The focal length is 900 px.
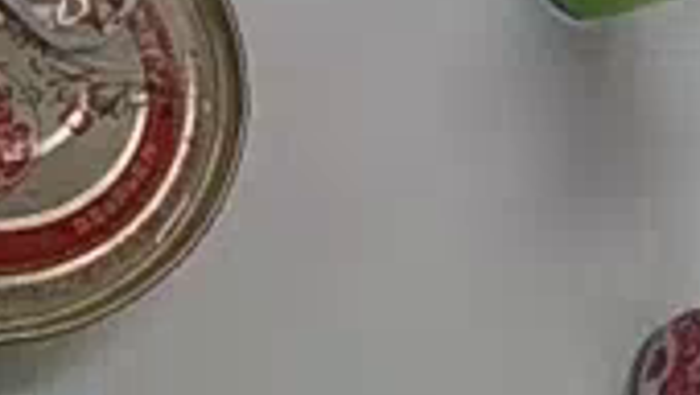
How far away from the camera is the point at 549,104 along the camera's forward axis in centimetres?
25.8

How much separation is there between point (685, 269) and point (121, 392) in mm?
194

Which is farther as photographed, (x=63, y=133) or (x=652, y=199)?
(x=652, y=199)

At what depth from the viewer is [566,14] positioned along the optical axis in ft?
0.875

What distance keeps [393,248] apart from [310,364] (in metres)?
0.034

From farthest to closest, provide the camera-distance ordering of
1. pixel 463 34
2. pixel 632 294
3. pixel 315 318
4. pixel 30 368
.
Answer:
pixel 632 294
pixel 463 34
pixel 315 318
pixel 30 368

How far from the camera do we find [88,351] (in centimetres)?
17.2

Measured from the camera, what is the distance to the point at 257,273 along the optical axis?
19.4cm

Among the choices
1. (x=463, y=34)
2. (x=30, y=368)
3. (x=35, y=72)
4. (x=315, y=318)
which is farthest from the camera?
(x=463, y=34)

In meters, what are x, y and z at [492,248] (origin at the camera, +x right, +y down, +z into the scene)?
(0.038, 0.014, 0.237)

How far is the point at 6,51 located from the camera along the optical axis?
0.140 metres

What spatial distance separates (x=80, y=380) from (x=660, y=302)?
18.3 centimetres

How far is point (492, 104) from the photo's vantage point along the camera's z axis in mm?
243

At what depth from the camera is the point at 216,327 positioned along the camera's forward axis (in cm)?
18.7

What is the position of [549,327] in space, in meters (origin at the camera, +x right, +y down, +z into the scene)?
(0.056, 0.036, 0.247)

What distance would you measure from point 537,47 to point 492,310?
0.079 meters

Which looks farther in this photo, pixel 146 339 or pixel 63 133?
pixel 146 339

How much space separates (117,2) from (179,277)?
5.7 cm

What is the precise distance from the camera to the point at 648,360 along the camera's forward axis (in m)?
0.266

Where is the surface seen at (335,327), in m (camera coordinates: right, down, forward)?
(-0.002, 0.028, 0.204)

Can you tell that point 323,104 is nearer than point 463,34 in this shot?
Yes

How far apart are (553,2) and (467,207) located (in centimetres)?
7.4

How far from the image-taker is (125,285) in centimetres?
14.7
